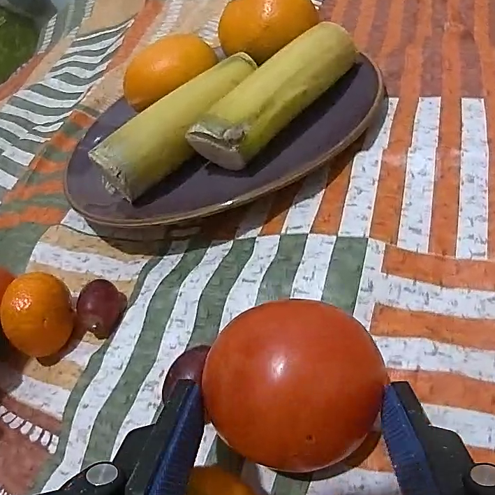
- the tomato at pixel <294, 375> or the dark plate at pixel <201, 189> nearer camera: The tomato
